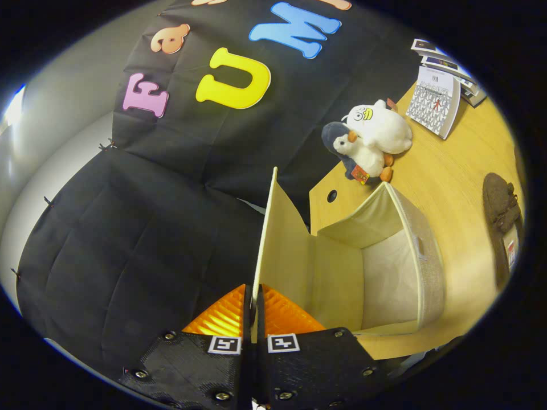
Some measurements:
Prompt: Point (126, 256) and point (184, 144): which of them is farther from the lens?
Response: Point (184, 144)

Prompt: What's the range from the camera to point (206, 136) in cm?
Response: Approximately 79.6 cm

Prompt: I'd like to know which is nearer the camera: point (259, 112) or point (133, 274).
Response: Point (133, 274)

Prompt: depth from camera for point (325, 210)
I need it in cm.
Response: Approximately 70.5 cm

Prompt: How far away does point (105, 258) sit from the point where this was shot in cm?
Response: Approximately 47.3 cm

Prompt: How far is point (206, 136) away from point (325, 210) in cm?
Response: Approximately 66.0 cm

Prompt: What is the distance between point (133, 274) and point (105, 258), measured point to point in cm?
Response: Approximately 14.3 cm

